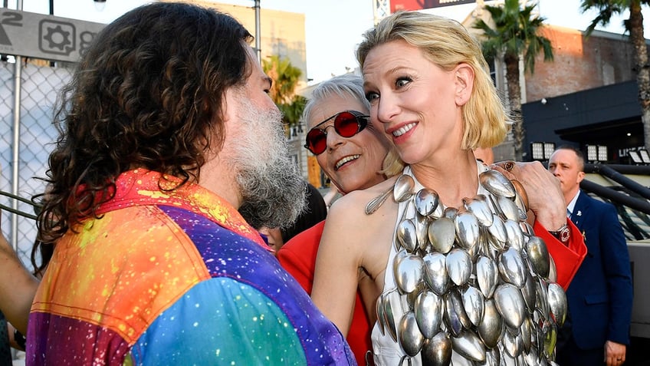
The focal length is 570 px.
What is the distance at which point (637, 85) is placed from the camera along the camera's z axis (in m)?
21.4

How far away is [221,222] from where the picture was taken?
1.12 m

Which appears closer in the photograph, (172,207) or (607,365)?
(172,207)

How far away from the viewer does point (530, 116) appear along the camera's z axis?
2567 centimetres

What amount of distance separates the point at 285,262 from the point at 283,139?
2.24 ft

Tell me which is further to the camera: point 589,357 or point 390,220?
point 589,357

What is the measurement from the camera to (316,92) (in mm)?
2822

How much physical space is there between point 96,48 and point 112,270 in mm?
579

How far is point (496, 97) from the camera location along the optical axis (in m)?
2.12

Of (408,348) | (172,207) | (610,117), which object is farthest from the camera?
(610,117)

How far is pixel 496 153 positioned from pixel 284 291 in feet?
85.6

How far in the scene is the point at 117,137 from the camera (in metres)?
1.16

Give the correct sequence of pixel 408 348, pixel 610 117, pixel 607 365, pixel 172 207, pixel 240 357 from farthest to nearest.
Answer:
pixel 610 117, pixel 607 365, pixel 408 348, pixel 172 207, pixel 240 357

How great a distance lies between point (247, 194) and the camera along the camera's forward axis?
1.38 m

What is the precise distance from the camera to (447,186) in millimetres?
2025

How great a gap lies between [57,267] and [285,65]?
31.4m

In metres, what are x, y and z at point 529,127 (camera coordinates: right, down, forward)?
(9.18, -2.48, 25.55)

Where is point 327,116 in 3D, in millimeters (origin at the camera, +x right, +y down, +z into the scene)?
(13, -316, 2697)

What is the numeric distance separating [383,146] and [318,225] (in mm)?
624

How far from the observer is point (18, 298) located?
188 cm

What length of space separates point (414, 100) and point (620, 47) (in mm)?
33479

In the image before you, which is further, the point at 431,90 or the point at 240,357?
the point at 431,90

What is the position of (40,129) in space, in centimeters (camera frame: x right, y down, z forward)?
(-213, -40, 426)
